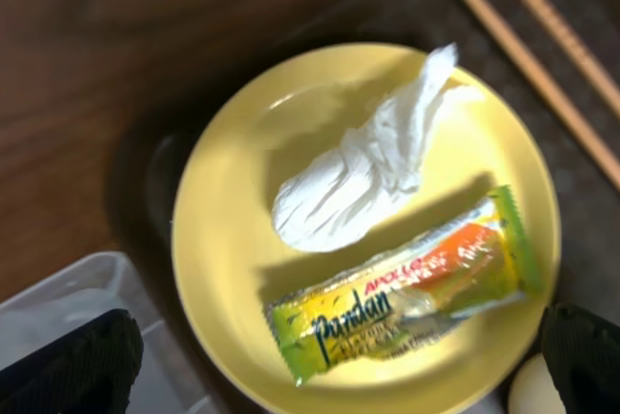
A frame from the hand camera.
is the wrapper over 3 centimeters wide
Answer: Yes
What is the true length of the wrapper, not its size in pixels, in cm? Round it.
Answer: 13 centimeters
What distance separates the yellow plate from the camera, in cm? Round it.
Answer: 22 centimeters
